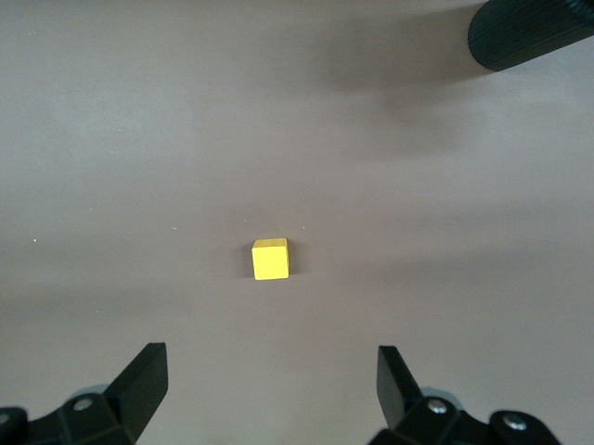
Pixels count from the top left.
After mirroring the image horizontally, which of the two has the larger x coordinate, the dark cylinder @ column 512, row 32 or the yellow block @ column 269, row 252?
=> the yellow block
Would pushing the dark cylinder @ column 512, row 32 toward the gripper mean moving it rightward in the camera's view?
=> no
